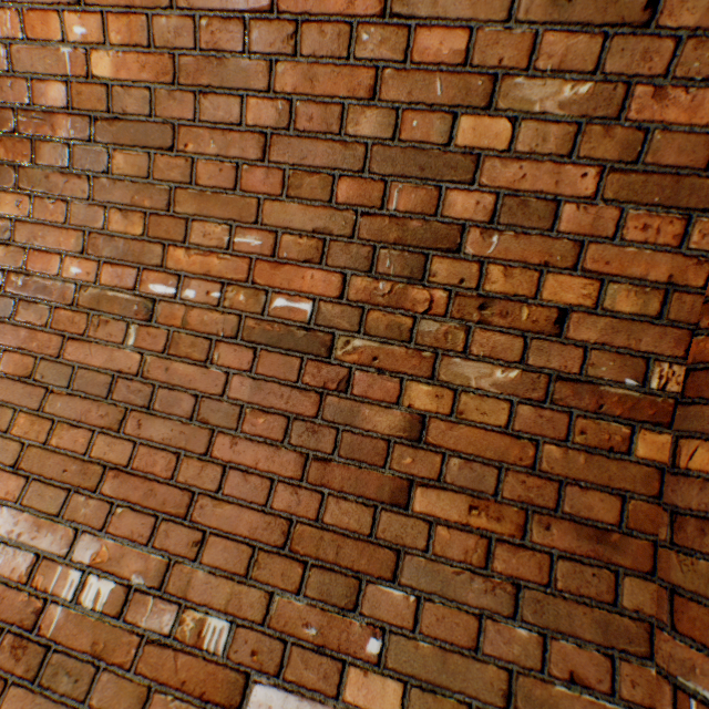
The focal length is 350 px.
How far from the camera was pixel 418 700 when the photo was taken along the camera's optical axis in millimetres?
858

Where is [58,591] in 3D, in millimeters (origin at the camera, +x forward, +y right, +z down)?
(1013, -847, 676)

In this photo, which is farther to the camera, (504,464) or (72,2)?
(72,2)

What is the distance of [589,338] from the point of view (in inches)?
38.2

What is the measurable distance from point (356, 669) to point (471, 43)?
1.61 meters

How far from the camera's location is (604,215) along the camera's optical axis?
934 mm

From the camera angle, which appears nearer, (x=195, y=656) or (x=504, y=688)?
(x=504, y=688)

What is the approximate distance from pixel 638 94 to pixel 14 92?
1897mm

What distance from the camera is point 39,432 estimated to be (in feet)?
3.85

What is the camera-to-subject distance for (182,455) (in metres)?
1.10

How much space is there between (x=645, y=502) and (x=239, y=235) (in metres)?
1.37

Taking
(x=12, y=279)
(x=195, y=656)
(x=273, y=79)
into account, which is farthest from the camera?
(x=12, y=279)

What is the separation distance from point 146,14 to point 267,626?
1.77 meters

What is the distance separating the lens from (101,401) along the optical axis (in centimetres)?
118

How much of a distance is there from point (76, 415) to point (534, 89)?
1.66m

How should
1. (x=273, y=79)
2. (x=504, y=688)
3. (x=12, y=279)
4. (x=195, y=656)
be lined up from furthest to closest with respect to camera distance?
(x=12, y=279) → (x=273, y=79) → (x=195, y=656) → (x=504, y=688)

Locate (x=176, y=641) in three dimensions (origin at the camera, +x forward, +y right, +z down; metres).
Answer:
(0.94, -0.47, 0.77)

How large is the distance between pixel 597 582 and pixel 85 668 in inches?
53.2

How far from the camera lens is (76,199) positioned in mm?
1229

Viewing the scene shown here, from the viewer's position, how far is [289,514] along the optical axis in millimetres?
1021

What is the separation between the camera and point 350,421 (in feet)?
3.46

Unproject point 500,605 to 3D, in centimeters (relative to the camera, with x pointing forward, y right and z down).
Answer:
(91, 37, 64)

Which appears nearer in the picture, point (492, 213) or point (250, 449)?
point (492, 213)
